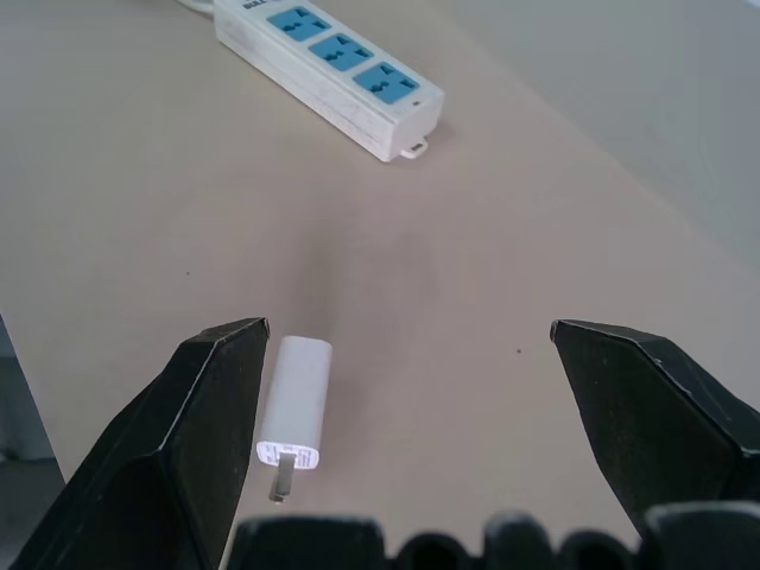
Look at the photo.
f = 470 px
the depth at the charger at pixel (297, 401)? 17.8 centimetres
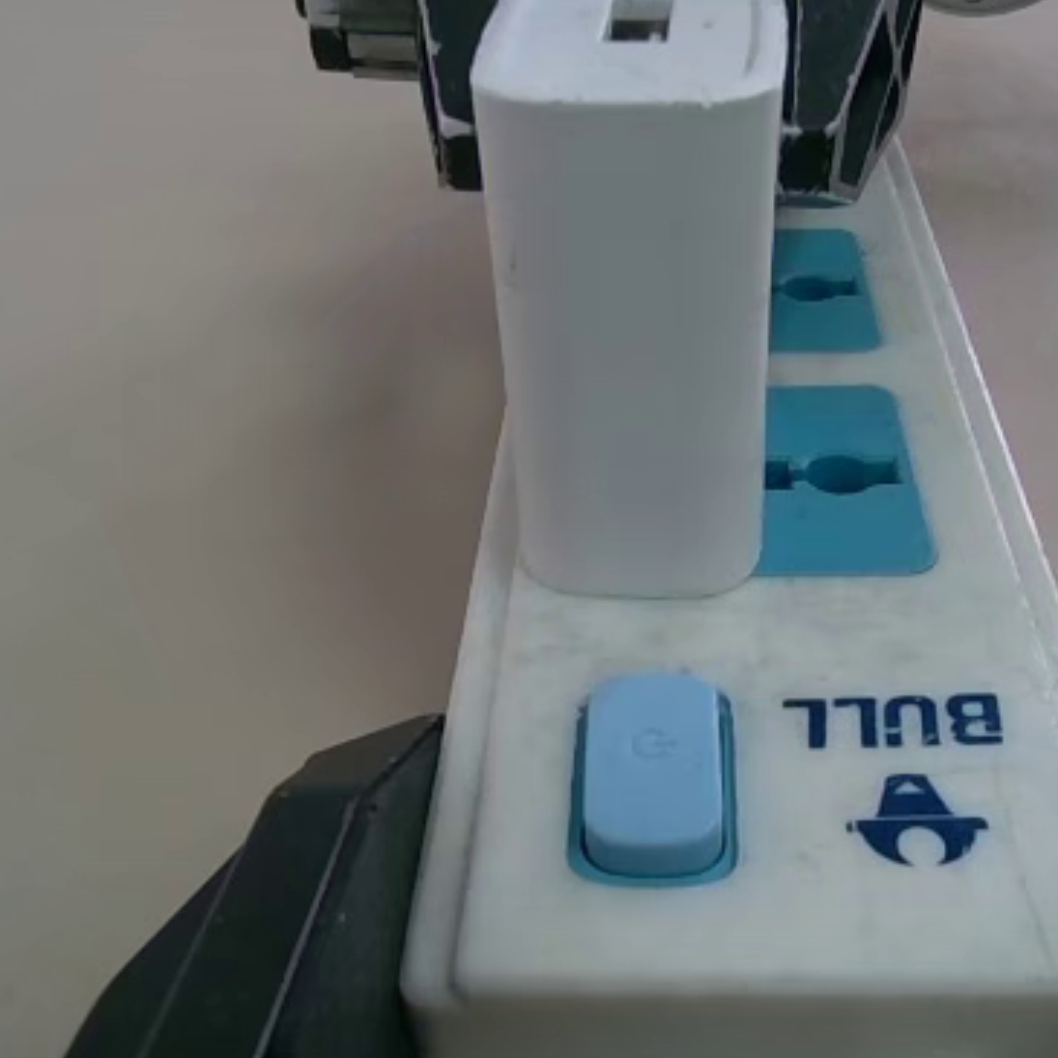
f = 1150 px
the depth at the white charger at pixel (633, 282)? 8.9 centimetres
